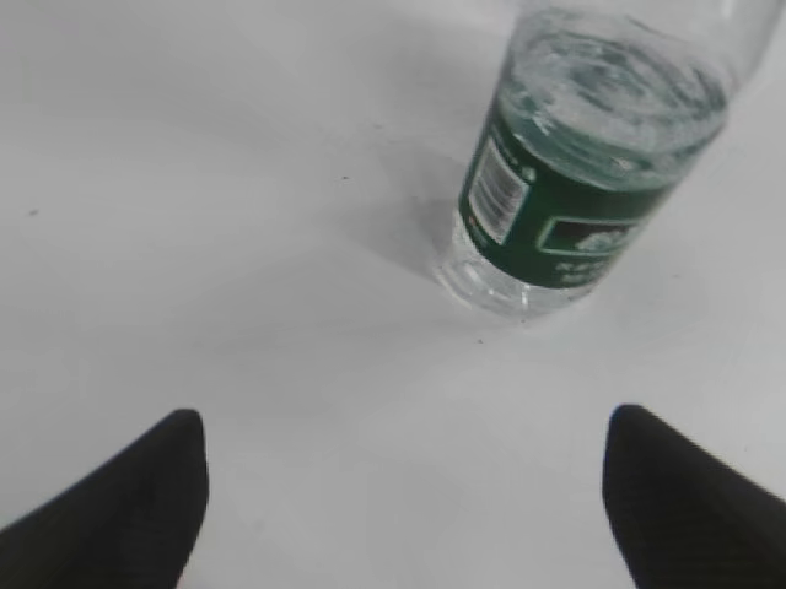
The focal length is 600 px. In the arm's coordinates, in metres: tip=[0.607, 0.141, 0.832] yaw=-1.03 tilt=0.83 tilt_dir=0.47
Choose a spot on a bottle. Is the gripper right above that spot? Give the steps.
Bottle: pixel (602, 109)
Going straight down, the gripper lands at: (381, 499)
Gap right in the image ≈ 0.051 m
Gap up in the image ≈ 0.089 m
Image right, in the arm's axes = (cos(yaw), sin(yaw)) = (cos(-1.03), sin(-1.03)) = (0.515, -0.857)
Image up, in the arm's axes = (-sin(yaw), cos(yaw)) = (0.857, 0.515)
Move = gap right · image right + gap up · image up = 0.051 · (0.515, -0.857) + 0.089 · (0.857, 0.515) = (0.103, 0.002) m
New position = tip + move = (0.607, 0.141) + (0.103, 0.002) = (0.710, 0.143) m
Distance to move = √(0.103² + 0.002²) = 0.103 m
Lined up (within 0.02 m)? 0.103 ≥ 0.02, so no
